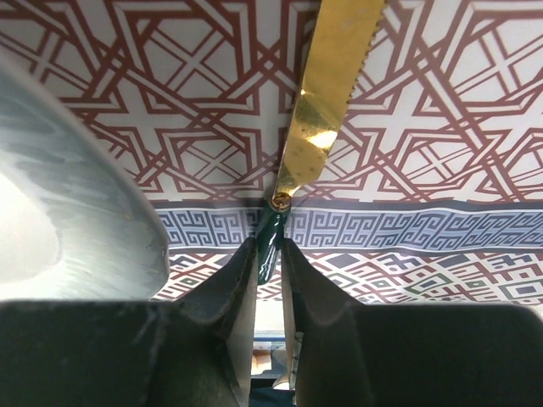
lateral gap to the gold knife at (345, 27): right: 1.7 centimeters
